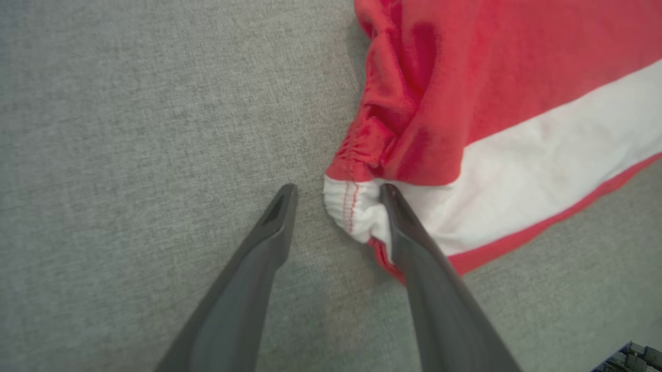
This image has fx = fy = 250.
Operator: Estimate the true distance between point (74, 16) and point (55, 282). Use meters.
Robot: Looks like 0.11 m.
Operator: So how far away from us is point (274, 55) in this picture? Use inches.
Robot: 4 in.
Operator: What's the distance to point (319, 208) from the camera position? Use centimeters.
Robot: That's 10 cm.
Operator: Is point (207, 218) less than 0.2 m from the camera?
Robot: yep
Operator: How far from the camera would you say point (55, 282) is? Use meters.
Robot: The depth is 0.08 m.
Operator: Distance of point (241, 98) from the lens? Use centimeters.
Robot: 10 cm from the camera.
